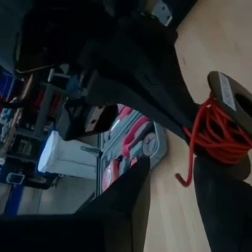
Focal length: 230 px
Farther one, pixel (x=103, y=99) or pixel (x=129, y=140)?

pixel (x=129, y=140)

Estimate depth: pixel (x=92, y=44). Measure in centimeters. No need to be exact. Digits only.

16

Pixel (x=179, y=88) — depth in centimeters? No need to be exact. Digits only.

14

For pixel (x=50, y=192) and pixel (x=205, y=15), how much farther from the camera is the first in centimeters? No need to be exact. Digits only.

401

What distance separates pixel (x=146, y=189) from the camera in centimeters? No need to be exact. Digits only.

8

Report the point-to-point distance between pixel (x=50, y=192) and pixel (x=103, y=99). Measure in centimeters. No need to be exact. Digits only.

463

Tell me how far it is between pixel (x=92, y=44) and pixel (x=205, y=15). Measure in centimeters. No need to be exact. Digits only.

31

